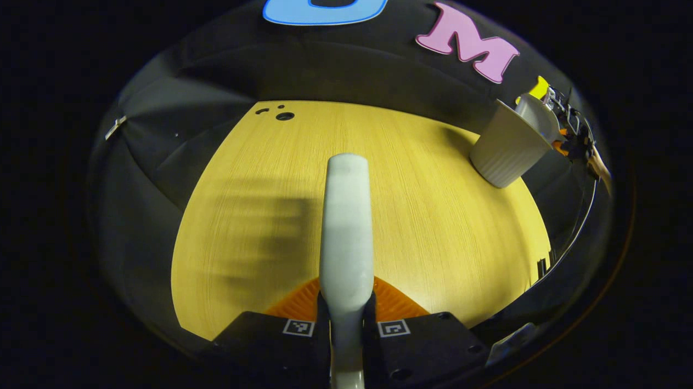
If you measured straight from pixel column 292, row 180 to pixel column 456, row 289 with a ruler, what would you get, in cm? Just about 37.4 cm.
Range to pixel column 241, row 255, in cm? The depth is 21.1 cm.
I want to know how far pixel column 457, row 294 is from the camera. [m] That's 0.212 m.
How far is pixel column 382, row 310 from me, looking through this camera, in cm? The depth is 8.2 cm.
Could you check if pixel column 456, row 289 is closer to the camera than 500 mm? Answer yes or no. yes
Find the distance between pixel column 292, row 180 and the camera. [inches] That's 12.0 in.
